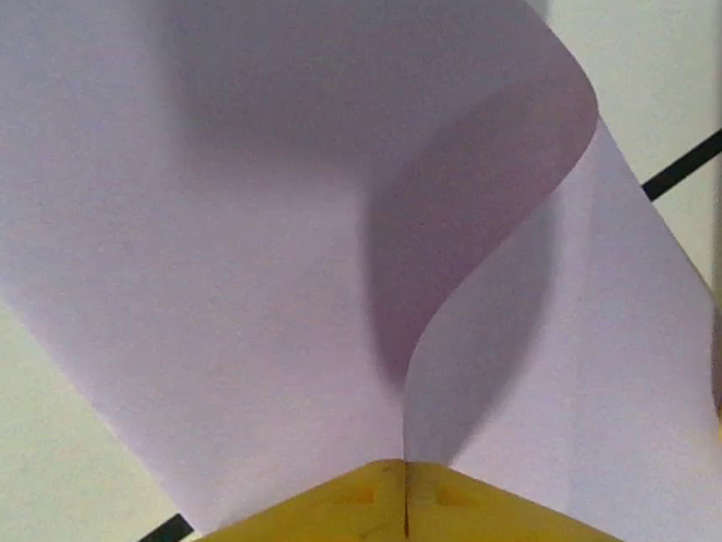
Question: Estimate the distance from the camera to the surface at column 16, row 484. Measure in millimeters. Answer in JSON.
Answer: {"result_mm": 102}

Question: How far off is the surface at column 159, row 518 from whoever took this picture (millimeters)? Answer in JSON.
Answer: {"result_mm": 107}

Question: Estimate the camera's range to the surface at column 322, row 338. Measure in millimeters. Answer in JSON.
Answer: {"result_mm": 111}

